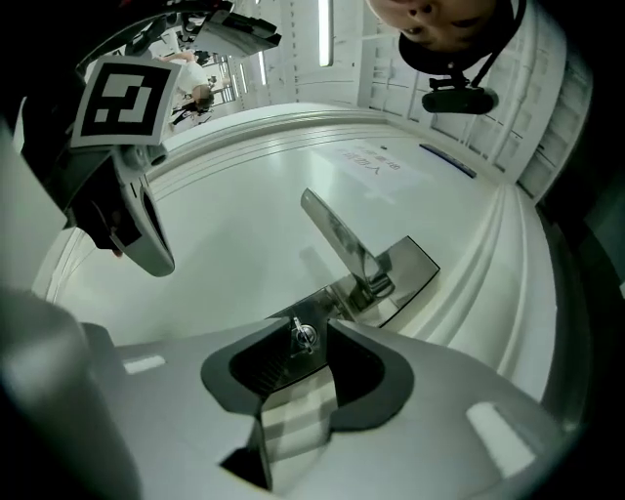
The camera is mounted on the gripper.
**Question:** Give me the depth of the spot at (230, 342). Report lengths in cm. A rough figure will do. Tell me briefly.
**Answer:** Along the camera's viewing axis, the spot at (230, 342) is 7 cm out.

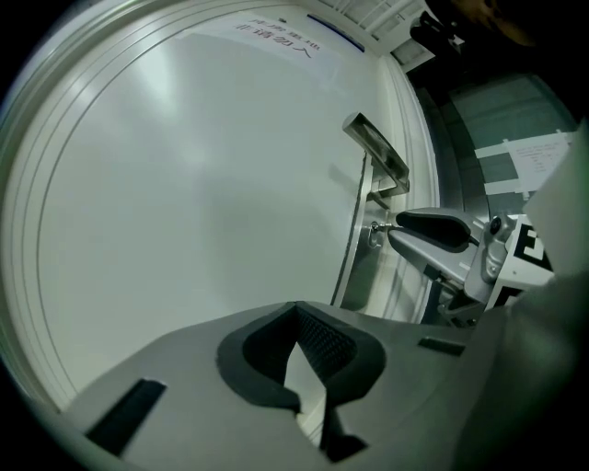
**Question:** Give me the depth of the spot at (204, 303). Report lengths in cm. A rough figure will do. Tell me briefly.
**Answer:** Along the camera's viewing axis, the spot at (204, 303) is 11 cm out.

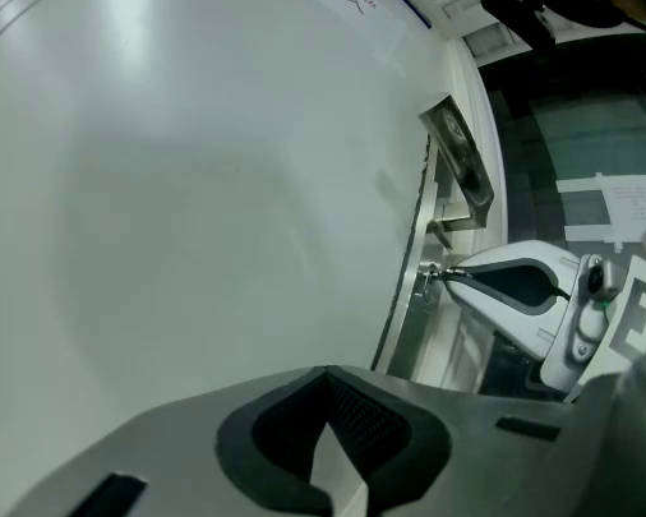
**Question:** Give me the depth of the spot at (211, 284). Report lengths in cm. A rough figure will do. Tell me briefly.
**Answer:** Along the camera's viewing axis, the spot at (211, 284) is 9 cm out.

